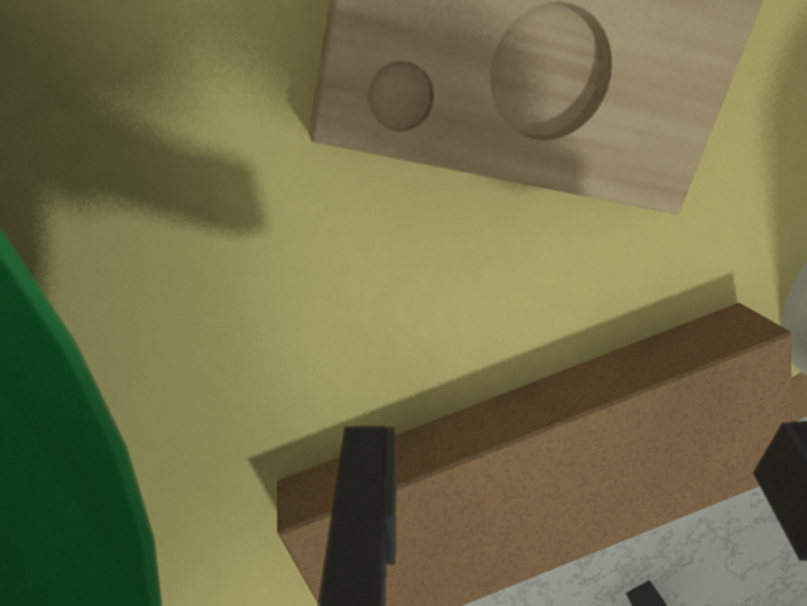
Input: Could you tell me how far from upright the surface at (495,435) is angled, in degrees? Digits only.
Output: 0
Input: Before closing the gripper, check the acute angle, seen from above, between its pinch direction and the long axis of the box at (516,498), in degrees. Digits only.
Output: 17
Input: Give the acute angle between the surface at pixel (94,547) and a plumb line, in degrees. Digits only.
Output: 39
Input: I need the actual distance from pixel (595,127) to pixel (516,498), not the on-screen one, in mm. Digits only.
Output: 100
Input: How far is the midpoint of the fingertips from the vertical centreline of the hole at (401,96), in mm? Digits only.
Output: 58
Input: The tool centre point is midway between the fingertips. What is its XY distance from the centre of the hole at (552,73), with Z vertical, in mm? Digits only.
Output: 59
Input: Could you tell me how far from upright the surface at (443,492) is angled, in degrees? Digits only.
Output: 90
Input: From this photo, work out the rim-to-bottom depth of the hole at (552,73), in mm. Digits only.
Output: 6
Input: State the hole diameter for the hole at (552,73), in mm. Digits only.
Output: 28
